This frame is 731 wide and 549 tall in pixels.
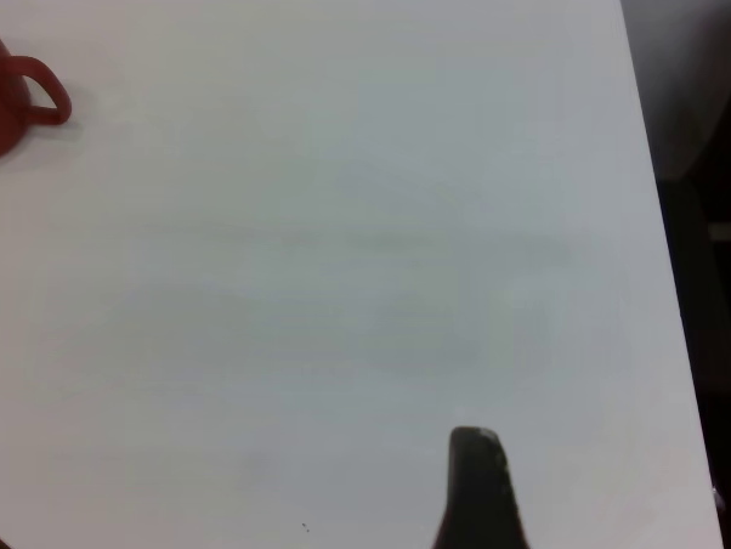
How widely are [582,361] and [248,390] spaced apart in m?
0.225

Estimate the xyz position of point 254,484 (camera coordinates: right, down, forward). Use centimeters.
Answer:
(-6.8, 12.9, 45.4)

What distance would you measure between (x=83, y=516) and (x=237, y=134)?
0.298m

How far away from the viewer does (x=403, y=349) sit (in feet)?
1.645

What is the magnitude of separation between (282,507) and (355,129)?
0.296 metres

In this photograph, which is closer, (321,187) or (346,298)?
(346,298)

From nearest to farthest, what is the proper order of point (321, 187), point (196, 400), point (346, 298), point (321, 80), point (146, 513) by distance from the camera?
point (146, 513), point (196, 400), point (346, 298), point (321, 187), point (321, 80)

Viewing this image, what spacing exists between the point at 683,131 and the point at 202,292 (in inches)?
32.19

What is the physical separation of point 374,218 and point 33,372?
0.256 m

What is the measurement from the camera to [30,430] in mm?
462

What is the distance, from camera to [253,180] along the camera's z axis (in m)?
0.560

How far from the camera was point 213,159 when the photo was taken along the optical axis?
0.567m

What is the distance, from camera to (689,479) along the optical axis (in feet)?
1.541

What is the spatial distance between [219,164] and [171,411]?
0.642ft

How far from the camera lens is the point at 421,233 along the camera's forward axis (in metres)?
0.546

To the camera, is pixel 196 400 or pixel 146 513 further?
pixel 196 400

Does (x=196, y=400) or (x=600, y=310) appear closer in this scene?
(x=196, y=400)

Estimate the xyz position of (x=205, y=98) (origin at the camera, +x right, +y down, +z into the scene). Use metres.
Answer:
(-0.128, -0.141, 0.595)

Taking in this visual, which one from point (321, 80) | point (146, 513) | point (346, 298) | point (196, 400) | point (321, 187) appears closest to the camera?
point (146, 513)

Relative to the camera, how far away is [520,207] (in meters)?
0.561

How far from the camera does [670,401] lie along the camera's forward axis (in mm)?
494

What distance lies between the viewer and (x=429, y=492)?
457 mm

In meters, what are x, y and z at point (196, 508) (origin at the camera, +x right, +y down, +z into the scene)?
(-0.102, 0.141, 0.445)
